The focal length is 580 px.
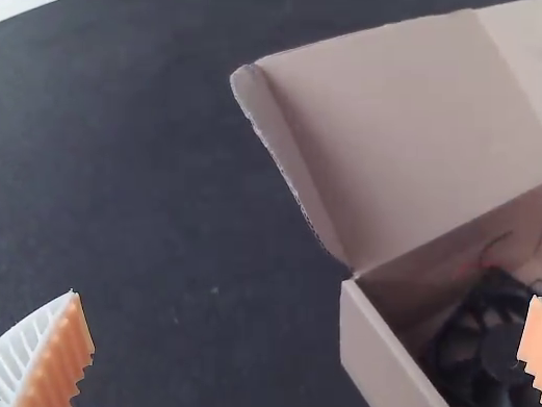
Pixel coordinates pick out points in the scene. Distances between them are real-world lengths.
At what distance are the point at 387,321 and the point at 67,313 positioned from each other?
0.249 meters

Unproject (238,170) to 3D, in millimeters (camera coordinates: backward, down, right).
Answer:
(-478, -28, -27)

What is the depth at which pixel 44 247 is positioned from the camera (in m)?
0.433

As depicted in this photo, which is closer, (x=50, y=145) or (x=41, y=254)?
(x=41, y=254)

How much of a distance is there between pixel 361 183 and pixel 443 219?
0.050 m

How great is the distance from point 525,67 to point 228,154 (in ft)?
0.852

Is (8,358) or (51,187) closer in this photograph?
(8,358)

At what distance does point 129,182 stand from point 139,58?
0.209 m

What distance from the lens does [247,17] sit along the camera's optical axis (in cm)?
67.5

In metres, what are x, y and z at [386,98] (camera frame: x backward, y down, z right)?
(-0.322, -0.061, 0.066)

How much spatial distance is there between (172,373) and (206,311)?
5.2 cm

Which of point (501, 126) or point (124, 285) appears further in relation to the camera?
point (124, 285)

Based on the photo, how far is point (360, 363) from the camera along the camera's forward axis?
1.019 ft

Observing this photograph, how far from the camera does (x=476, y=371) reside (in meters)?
0.299

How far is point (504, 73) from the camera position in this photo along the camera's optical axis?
1.133 feet

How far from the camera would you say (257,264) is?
1.339 feet

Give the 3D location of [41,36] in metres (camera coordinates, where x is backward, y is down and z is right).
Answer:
(-0.705, -0.233, -0.325)

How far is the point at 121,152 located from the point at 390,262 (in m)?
0.304

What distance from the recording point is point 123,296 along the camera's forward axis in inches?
15.60

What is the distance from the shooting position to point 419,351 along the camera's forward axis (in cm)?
34.5

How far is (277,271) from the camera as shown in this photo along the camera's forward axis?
403 millimetres

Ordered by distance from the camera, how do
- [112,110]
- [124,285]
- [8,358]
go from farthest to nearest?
[112,110], [124,285], [8,358]

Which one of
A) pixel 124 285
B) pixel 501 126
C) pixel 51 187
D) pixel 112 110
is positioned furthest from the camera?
pixel 112 110
